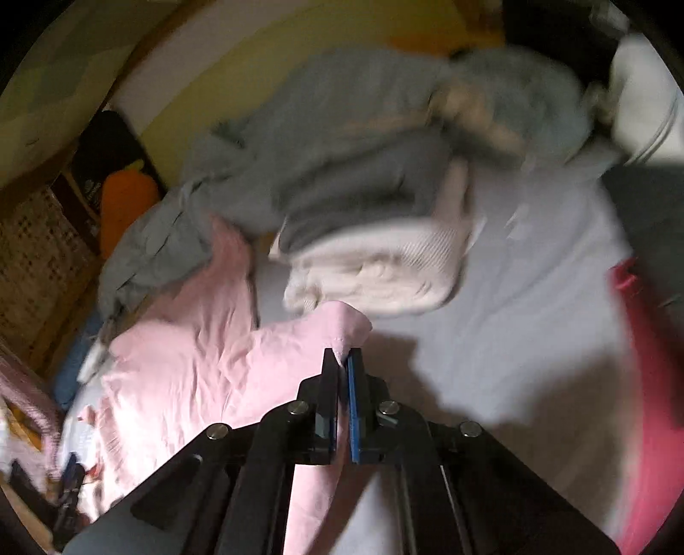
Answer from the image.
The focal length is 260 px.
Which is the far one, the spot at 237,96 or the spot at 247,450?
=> the spot at 237,96
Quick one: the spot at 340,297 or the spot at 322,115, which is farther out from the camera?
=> the spot at 322,115
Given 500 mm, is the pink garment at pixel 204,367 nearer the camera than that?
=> yep
